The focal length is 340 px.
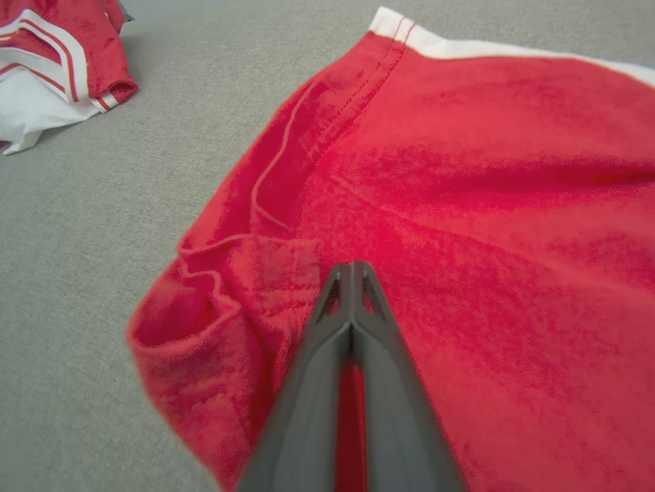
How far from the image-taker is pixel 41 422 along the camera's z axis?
15.9cm

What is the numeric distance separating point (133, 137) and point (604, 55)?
0.297 metres

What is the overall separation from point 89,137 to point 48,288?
0.131m

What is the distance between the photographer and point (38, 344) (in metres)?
0.179

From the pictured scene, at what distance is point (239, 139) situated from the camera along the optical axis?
0.679 feet

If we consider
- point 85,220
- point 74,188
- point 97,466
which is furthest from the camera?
point 74,188

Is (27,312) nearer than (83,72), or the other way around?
(27,312)

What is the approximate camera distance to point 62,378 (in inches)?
6.45

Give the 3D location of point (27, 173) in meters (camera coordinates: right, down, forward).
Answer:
(-0.238, -0.057, 0.267)

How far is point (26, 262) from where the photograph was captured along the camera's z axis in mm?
213

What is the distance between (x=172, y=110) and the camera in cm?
24.8

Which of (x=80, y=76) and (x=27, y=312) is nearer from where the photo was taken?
(x=27, y=312)

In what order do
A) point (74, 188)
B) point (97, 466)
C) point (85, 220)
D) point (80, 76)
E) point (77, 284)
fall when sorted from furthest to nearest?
1. point (80, 76)
2. point (74, 188)
3. point (85, 220)
4. point (77, 284)
5. point (97, 466)

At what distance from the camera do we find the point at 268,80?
0.234 meters

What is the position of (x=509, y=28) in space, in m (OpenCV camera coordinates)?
(0.113, -0.135, 0.200)

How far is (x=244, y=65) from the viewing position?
0.839 feet

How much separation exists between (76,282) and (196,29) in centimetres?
27.4

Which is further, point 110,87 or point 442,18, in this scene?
point 110,87

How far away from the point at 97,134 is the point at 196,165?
0.122 metres

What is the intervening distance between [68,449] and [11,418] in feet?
0.158

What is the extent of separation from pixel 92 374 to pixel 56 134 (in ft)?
0.767

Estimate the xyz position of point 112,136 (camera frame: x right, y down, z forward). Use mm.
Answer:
(-160, -82, 253)

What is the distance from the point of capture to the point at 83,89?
0.871 feet
